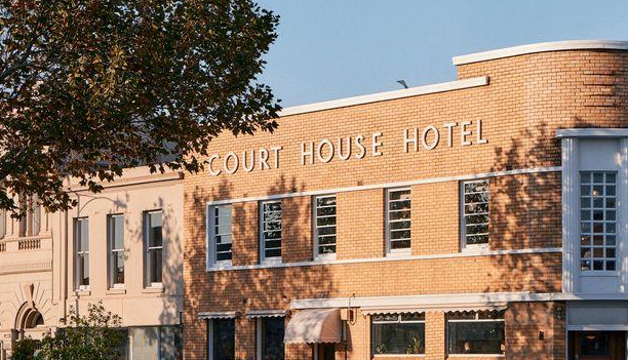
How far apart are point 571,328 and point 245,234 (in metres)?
11.0

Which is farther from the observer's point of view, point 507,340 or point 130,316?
point 130,316

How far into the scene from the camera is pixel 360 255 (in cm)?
4039

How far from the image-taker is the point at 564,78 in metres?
36.2

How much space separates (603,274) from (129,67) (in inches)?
493

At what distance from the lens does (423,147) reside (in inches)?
1538

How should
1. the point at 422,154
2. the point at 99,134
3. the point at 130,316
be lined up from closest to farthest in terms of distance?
the point at 99,134 → the point at 422,154 → the point at 130,316

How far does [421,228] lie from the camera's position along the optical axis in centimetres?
3906

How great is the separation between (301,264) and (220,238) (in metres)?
3.56

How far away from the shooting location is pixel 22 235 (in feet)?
169

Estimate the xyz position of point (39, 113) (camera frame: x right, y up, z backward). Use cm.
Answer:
(-564, 137, -3168)

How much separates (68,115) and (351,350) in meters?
12.8

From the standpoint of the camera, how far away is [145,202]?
1839 inches

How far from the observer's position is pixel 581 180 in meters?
36.2

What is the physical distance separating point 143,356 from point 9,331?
650cm

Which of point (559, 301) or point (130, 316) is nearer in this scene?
point (559, 301)

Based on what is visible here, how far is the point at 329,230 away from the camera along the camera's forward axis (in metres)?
41.4

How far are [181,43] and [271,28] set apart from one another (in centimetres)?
218

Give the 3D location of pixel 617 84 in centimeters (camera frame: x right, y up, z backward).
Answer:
(716, 225, -3610)

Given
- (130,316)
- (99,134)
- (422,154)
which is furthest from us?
(130,316)

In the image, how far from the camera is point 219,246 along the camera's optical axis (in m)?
44.4

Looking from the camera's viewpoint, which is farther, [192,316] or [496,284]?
[192,316]

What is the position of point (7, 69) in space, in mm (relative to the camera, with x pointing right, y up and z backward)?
(-6207, 2245, -31302)
